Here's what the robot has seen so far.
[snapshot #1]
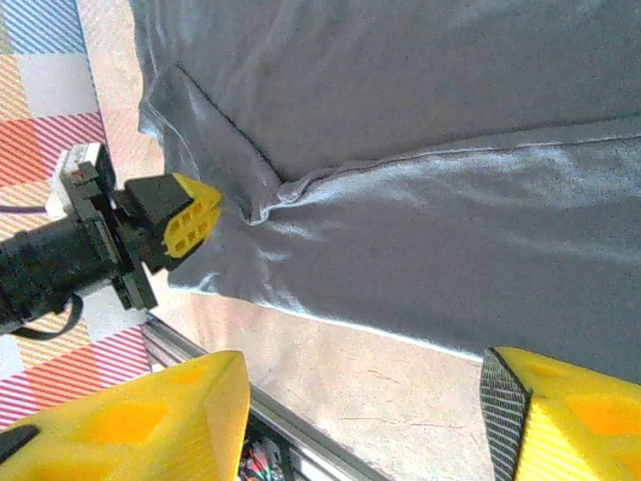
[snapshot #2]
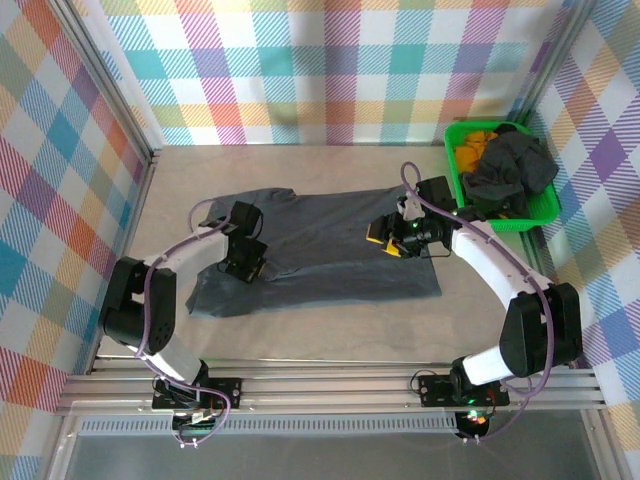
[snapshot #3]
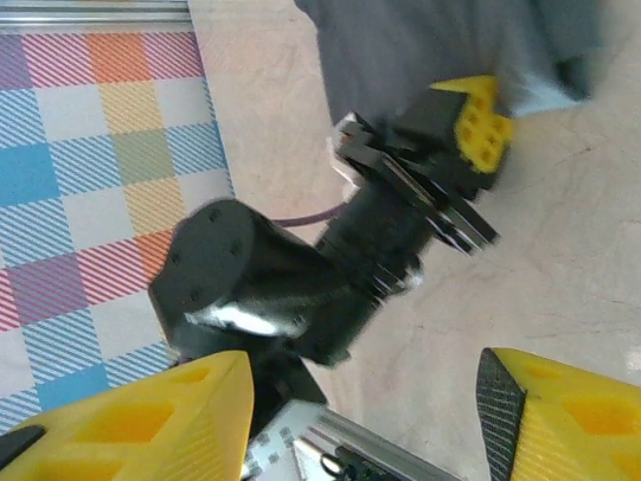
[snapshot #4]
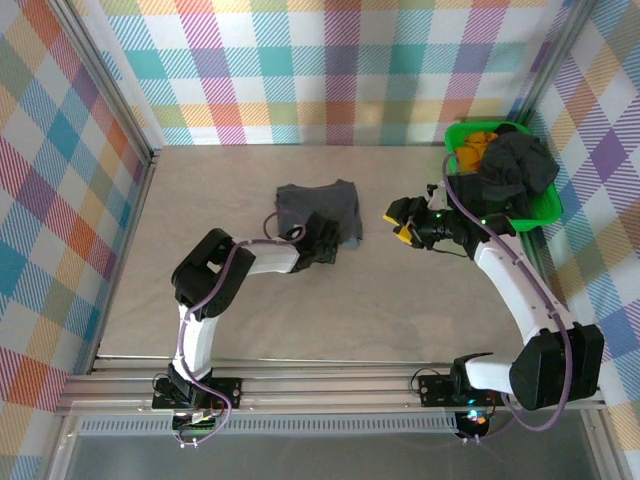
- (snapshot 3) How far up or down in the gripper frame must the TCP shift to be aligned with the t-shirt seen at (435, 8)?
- Up by 0.048 metres.
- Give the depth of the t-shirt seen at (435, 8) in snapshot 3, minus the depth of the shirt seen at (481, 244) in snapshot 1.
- 0.078 metres.
